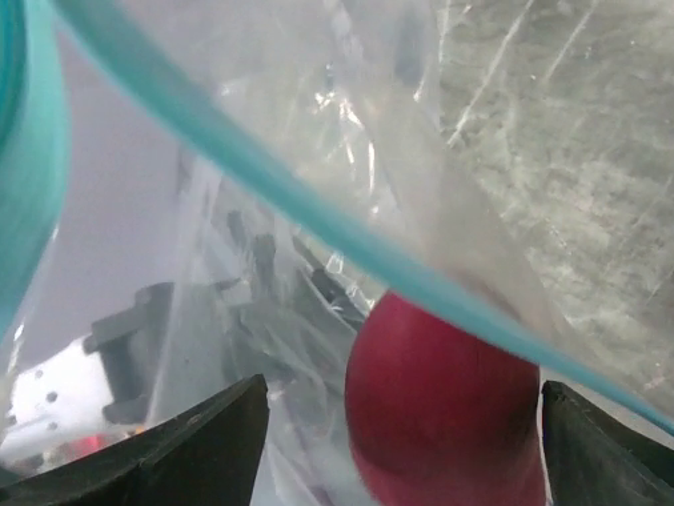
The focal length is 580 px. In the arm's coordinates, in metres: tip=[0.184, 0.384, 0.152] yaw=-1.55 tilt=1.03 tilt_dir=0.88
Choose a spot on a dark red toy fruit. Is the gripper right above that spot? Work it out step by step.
Dark red toy fruit: pixel (442, 392)
Spot straight below the gripper: (401, 389)
Gap right in the image ~ 0.015 m
Gap up in the image ~ 0.005 m
Image right, in the arm's axes = (cos(yaw), sin(yaw)) = (cos(-1.55), sin(-1.55)) = (0.021, -1.000)
Image up, in the arm's axes = (-sin(yaw), cos(yaw)) = (1.000, 0.021)
Move = gap right * image right + gap up * image up = 0.015 * (0.021, -1.000) + 0.005 * (1.000, 0.021) = (0.005, -0.015) m
Target = tip + move = (0.184, 0.384) + (0.005, -0.015) = (0.189, 0.369) m
Distance to move = sqrt(0.005**2 + (-0.015)**2) = 0.016 m
Lined up (within 0.02 m)? 0.016 < 0.02, so yes
